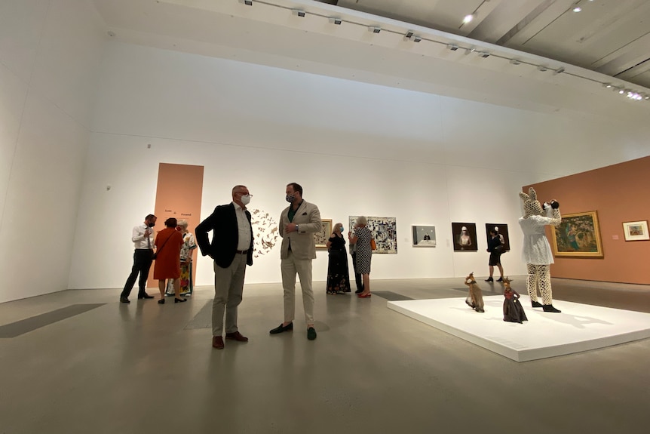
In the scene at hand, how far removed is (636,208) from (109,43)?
1530 cm

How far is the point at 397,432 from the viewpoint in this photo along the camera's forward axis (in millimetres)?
1176

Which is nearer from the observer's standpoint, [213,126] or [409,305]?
[409,305]

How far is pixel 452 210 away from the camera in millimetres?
8641

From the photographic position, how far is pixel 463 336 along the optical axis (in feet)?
8.27

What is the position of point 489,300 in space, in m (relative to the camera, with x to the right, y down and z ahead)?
(2.75, 1.40, 4.09)

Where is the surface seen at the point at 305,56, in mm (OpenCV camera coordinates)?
(-606, -4868, 7410)

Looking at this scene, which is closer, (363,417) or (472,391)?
(363,417)

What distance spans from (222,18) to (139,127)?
3603 millimetres

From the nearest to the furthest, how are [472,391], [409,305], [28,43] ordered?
[472,391] → [409,305] → [28,43]

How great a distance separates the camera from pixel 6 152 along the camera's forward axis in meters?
4.15

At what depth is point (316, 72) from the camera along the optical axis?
8188 mm

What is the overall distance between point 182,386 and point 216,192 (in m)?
5.89

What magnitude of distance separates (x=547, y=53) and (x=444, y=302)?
8177 millimetres

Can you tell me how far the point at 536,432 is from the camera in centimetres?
118

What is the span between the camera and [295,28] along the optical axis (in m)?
6.20

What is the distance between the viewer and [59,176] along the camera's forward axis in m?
5.33

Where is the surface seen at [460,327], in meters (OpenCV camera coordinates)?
(1.46, 1.18, 2.63)

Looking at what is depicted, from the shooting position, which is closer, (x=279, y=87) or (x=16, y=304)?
(x=16, y=304)

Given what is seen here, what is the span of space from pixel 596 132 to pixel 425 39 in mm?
9463

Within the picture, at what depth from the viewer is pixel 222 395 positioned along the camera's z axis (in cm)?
149

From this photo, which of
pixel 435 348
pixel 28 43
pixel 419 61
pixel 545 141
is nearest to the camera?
pixel 435 348

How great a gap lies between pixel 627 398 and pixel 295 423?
1.99 m
